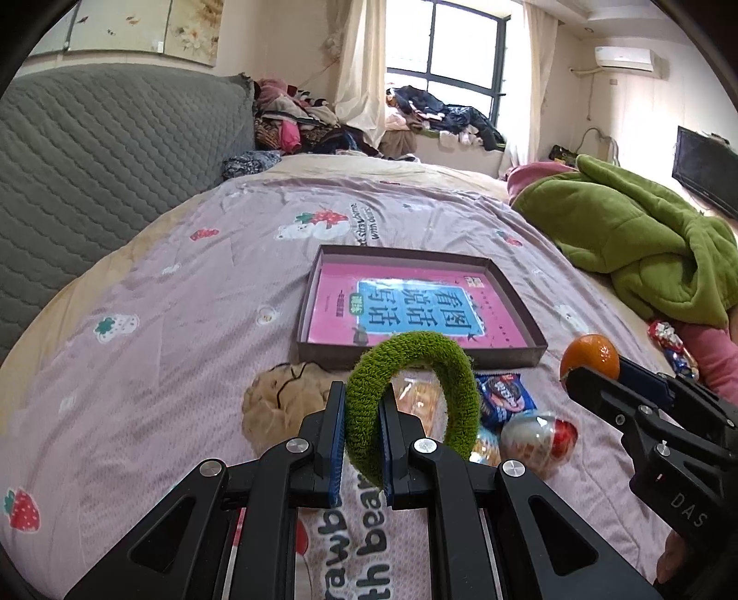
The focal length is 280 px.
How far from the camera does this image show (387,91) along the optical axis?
227.5 cm

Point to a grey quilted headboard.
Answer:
(92, 162)

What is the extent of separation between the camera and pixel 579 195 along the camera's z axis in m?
0.574

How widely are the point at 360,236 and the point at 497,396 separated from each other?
1.357ft

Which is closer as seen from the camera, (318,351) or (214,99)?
(318,351)

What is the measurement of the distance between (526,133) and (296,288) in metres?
2.946

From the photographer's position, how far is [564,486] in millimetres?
180

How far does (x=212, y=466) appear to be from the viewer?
64 millimetres

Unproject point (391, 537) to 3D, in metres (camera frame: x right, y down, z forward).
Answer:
(0.019, 0.156, 0.157)

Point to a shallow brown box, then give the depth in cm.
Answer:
[538,353], 30.6 cm

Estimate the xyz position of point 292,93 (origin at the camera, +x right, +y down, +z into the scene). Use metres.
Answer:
(-0.534, -1.652, 1.589)

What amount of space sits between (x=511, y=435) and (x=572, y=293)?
1.372 feet

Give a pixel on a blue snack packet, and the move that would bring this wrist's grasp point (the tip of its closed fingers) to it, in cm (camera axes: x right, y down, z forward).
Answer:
(505,398), offset (13.6, 4.4, 11.2)

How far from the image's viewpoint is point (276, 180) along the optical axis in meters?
0.853

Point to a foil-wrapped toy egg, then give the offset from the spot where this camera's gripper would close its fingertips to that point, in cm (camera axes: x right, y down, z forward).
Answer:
(538, 438), offset (14.0, 6.3, 5.3)

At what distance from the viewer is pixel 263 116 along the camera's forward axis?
1437 millimetres

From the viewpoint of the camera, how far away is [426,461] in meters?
0.073

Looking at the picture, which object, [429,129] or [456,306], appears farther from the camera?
[429,129]

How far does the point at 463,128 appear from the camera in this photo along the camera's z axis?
7.541 ft

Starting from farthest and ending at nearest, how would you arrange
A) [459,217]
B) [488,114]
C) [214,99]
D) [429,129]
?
[488,114], [429,129], [214,99], [459,217]

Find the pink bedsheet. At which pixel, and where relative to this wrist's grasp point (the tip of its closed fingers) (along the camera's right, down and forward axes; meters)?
[185, 299], offset (-0.259, -0.060, 0.223)

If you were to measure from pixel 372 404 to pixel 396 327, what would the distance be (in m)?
0.254

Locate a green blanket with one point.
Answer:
(645, 249)
